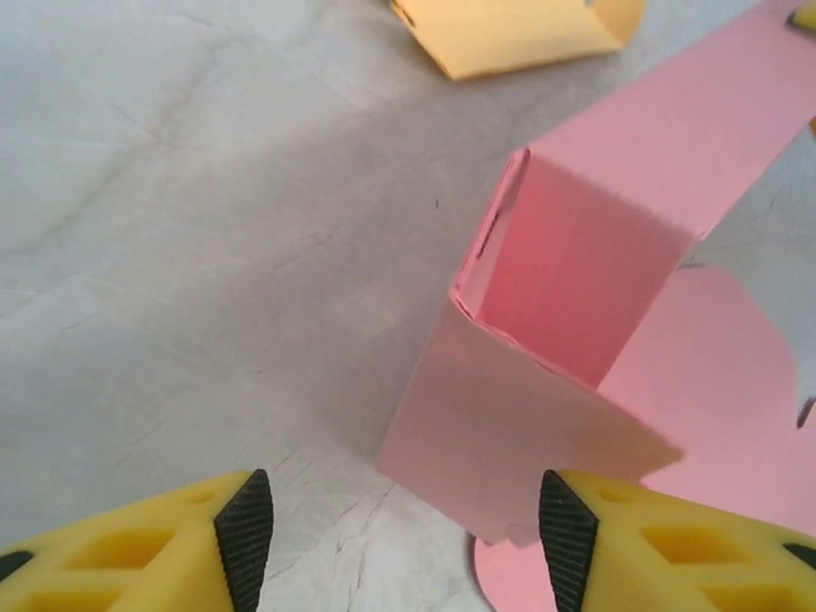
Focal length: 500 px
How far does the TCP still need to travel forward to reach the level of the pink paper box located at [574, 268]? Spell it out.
thirty millimetres
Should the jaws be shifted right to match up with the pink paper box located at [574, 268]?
yep
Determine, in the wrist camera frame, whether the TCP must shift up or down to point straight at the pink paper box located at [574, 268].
up
